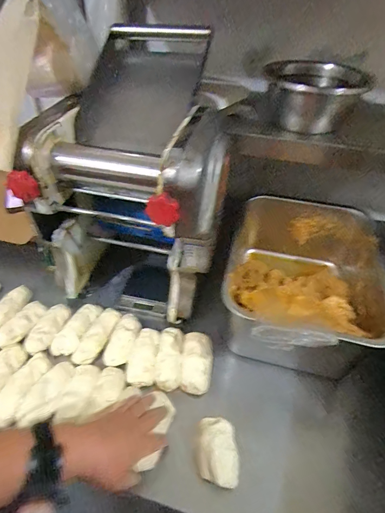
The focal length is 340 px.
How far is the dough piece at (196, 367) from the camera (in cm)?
59.5
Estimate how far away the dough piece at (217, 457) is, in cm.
48.2
